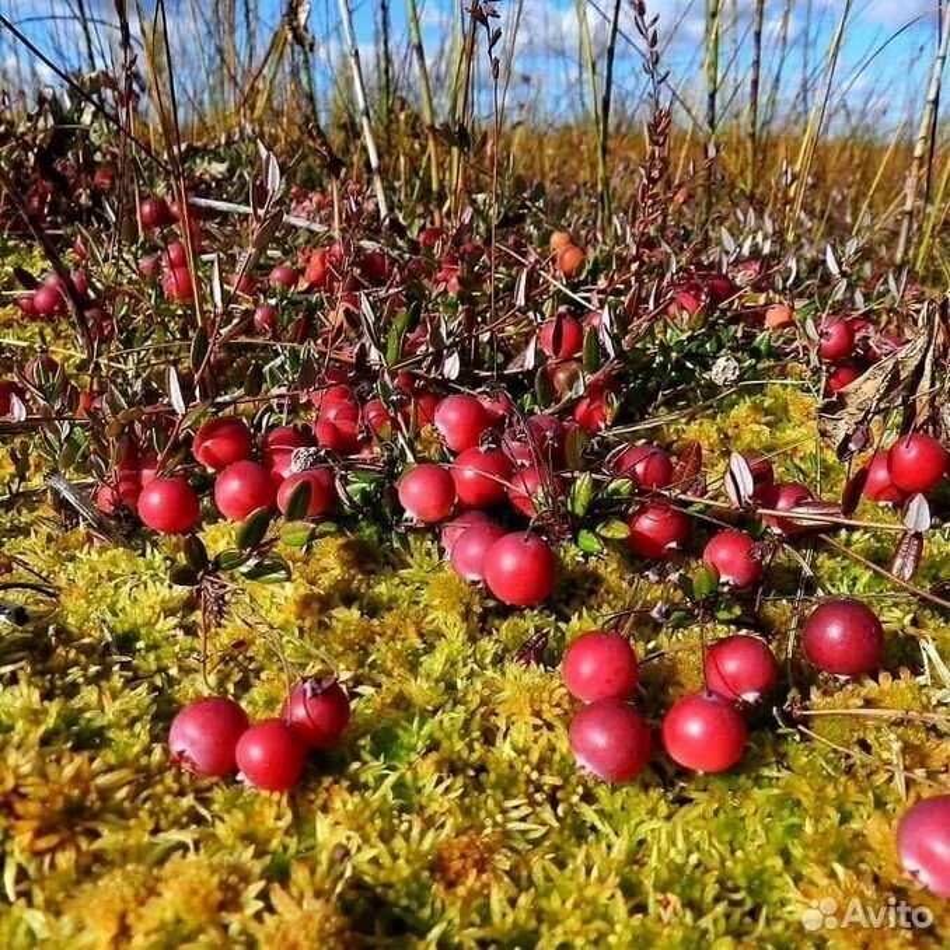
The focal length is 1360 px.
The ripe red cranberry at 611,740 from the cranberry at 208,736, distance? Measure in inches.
2.4
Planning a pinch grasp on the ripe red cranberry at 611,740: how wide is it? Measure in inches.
0.5
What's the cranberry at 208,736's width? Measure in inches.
0.5
